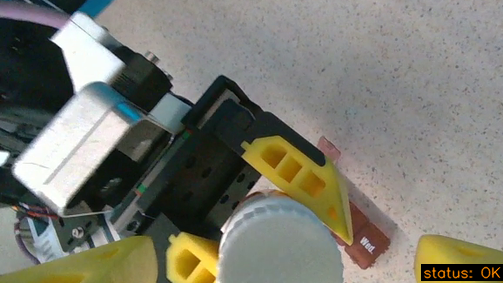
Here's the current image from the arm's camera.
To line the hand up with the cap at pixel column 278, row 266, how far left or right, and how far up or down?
0.2 centimeters left / 1.4 centimeters down.
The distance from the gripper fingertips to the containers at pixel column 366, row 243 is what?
25.5 centimeters.
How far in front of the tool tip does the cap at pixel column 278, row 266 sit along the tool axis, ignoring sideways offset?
0.8 centimeters.
